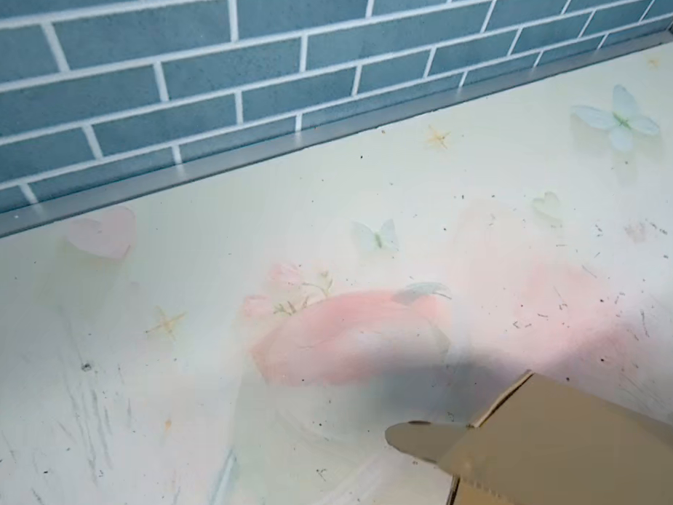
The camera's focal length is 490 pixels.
* **estimated 3D distance, the spot at 259,215 to the spot at 487,142:** 26.6 cm.
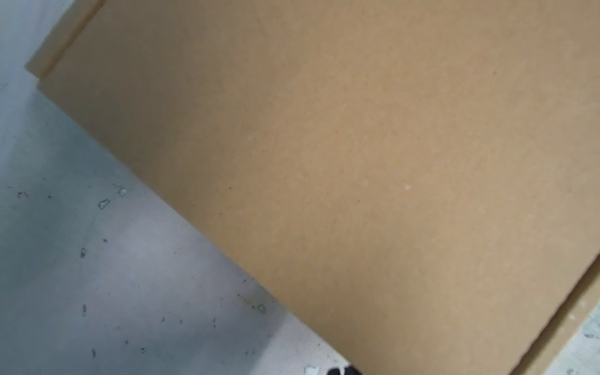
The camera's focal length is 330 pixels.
* **estimated 3D distance, the spot at 308,233 to the spot at 359,51:** 4.8 cm.
